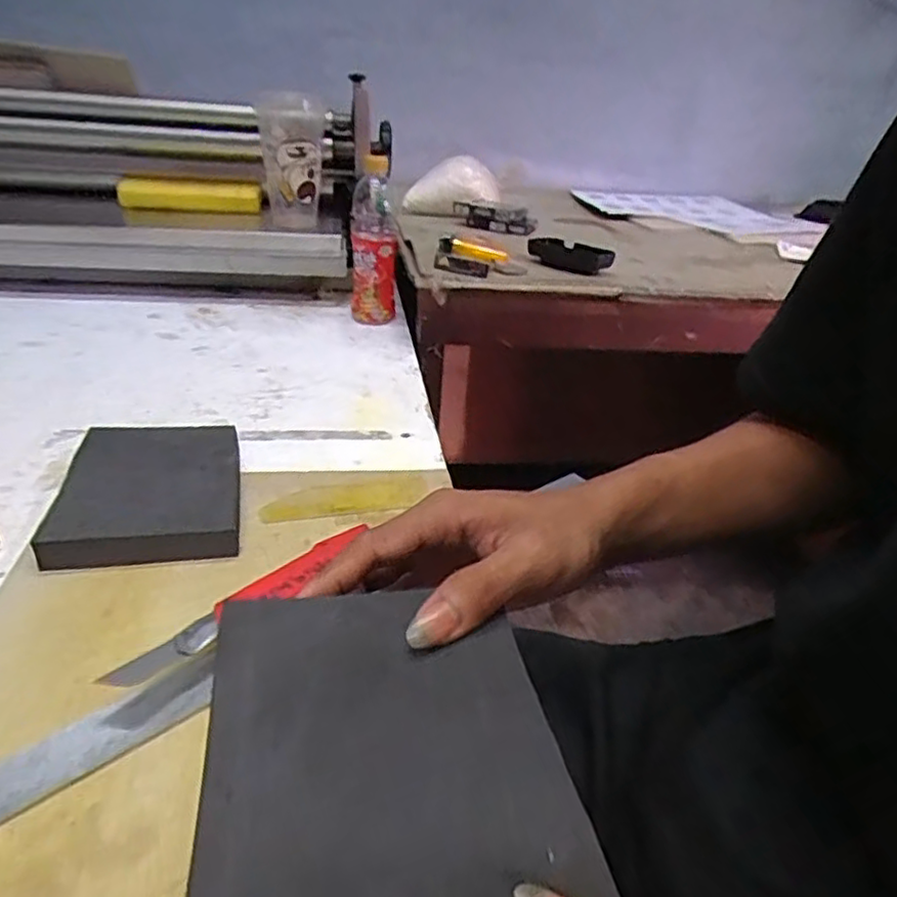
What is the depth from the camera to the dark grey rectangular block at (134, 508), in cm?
49.2
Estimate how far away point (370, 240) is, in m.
0.83
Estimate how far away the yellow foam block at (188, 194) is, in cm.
102.8
